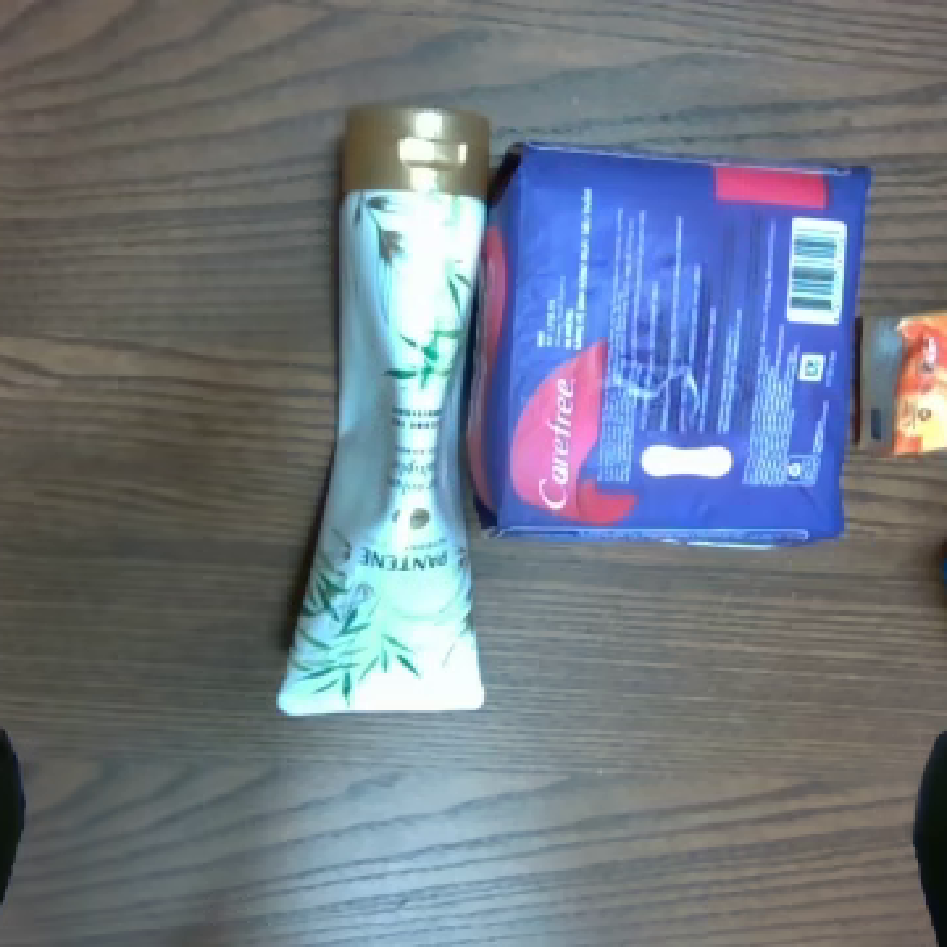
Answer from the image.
Is the blue pack thinner than 2.2in in width?
(A) No
(B) Yes
A
For horizontal centring in the photo, must the blue pack travel left or right?
(A) left
(B) right
A
